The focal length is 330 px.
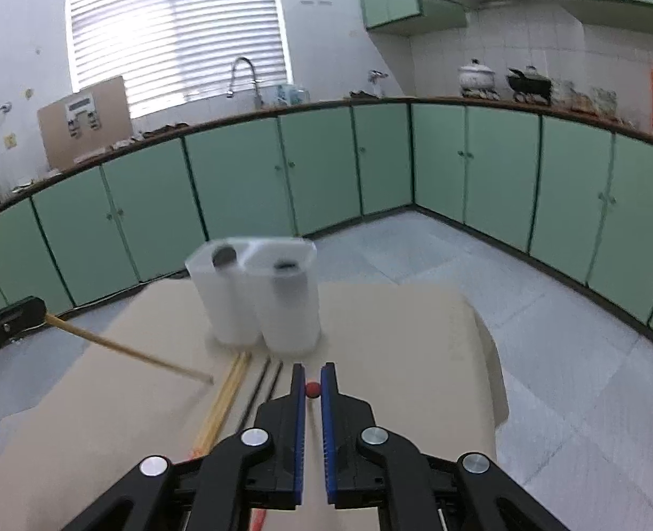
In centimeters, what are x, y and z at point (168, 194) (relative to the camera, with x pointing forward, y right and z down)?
(147.5, -78.3, -36.5)

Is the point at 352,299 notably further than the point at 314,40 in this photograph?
No

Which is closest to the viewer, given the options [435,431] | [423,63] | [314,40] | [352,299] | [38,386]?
[435,431]

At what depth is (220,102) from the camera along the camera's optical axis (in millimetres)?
1871

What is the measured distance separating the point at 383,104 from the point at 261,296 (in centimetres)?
182.4

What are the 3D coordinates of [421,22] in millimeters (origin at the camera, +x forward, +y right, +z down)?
(1731, 672, -1687)

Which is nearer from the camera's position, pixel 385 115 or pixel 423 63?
pixel 385 115

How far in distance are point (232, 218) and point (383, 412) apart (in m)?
1.532

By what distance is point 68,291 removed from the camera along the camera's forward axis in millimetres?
1381

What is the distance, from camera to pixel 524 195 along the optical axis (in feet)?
4.441

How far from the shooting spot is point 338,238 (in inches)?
75.58

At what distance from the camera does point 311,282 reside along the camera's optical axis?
1.160 ft

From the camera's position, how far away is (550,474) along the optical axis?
0.570m

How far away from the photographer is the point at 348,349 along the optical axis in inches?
15.17

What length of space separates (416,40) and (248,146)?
5.977 ft

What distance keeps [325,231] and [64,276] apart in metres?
1.560

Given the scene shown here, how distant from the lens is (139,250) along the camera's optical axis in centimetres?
150.9

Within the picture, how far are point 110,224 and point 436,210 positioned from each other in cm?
189.9

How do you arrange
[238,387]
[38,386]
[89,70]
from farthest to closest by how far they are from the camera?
[89,70] → [38,386] → [238,387]

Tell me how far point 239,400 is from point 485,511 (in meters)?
0.323

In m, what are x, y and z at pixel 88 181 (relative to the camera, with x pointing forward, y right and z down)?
(1.252, -1.147, -0.436)

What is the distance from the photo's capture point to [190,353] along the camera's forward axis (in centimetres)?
40.1

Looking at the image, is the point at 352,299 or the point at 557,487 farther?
the point at 557,487
